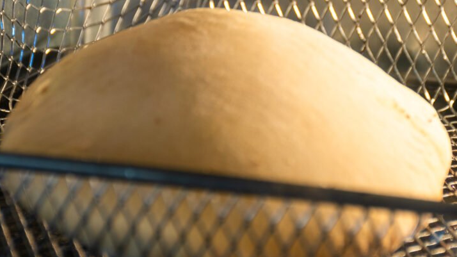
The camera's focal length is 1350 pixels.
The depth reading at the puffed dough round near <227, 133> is 0.484 metres.
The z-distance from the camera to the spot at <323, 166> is 0.490 metres.
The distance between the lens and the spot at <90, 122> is 0.503 metres.
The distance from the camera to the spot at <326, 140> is 0.497 metres.
